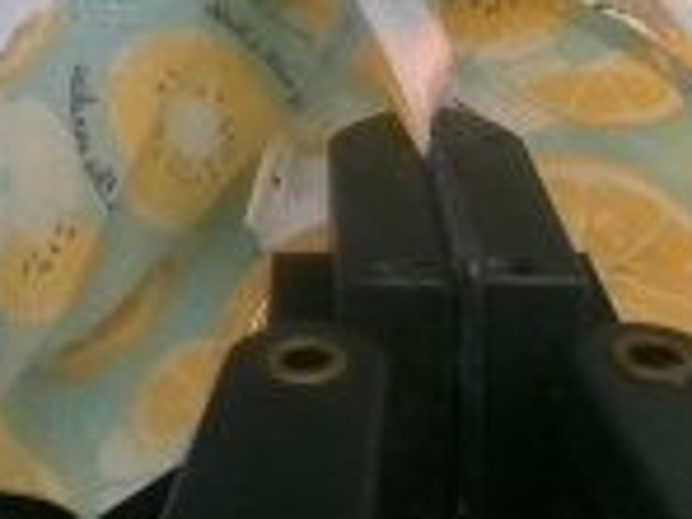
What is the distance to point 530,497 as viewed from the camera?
0.274 feet

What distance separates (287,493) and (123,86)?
6.21 inches

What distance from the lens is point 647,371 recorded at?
0.239 ft

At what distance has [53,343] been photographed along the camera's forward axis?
0.212 metres

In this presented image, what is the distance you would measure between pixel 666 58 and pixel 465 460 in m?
0.116

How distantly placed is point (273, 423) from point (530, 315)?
0.081 ft

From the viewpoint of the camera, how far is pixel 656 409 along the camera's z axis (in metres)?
0.069

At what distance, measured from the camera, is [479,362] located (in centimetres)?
8.2

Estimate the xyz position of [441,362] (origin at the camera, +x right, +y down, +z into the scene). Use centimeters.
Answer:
(0.8, 0.8, 8.3)

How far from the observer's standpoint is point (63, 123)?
198 millimetres

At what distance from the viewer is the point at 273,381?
7.1cm

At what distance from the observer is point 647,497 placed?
6.2cm

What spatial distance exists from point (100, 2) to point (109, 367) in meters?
0.080

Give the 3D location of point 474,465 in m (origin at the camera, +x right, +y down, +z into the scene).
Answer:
(0.010, 0.016, 0.083)

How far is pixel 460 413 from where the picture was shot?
0.275ft

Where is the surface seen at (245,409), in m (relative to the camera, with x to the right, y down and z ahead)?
(-0.007, 0.010, 0.068)
